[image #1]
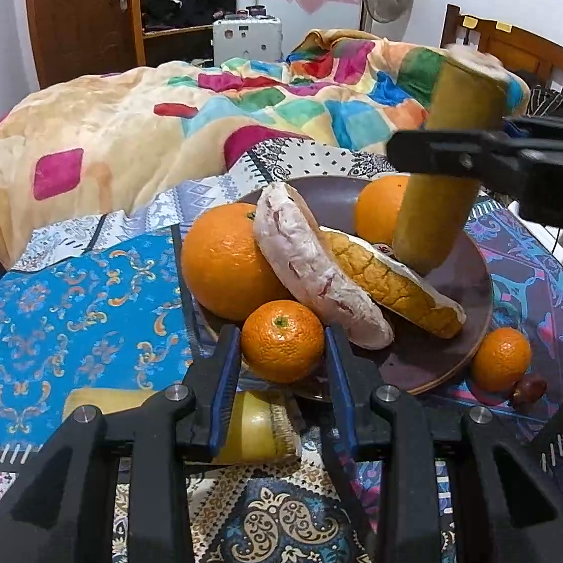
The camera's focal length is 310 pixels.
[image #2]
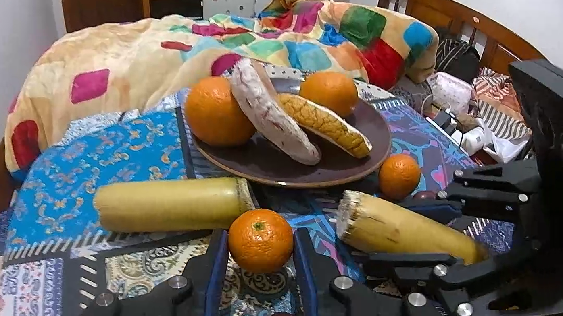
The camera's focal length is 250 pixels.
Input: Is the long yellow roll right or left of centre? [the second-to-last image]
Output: right
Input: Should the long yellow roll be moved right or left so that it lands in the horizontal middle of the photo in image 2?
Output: right
